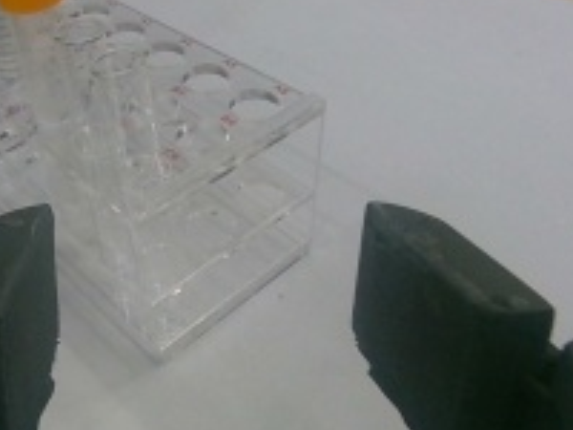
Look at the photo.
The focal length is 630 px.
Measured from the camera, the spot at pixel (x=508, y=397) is 3.1 inches away.
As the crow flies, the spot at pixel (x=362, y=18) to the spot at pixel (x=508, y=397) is 13.6 inches.
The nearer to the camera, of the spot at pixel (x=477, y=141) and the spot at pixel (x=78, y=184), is the spot at pixel (x=78, y=184).
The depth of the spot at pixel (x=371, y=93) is 13.5 inches.
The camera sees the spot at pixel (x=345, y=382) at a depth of 8.6 inches.
